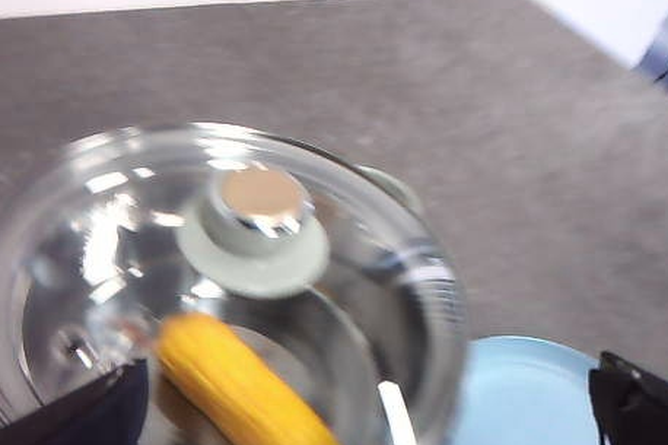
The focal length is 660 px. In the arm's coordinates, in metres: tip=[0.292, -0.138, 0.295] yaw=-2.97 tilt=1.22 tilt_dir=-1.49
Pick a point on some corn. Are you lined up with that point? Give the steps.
Corn: pixel (248, 396)
Going straight down, the gripper lands: below the picture
Offset right in the picture: about -0.020 m
Offset up in the picture: about 0.129 m
Picture right, in the arm's axes = (cos(yaw), sin(yaw)) = (cos(-2.97), sin(-2.97)) = (-0.985, -0.171)
Picture up, in the arm's axes = (-sin(yaw), cos(yaw)) = (0.171, -0.985)
Move = offset right * picture right + offset up * picture up = -0.020 * (-0.985, -0.171) + 0.129 * (0.171, -0.985) = (0.042, -0.124) m
Goal = tip + move = (0.292, -0.138) + (0.042, -0.124) = (0.334, -0.262) m
Distance to move = sqrt(0.042^2 + (-0.124)^2) = 0.131 m
Lined up (within 0.02 m)? 0.131 >= 0.02, so no
